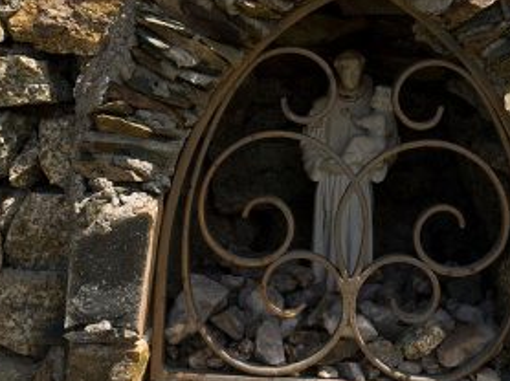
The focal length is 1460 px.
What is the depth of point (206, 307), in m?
3.865
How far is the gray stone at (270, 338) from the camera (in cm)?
384.0
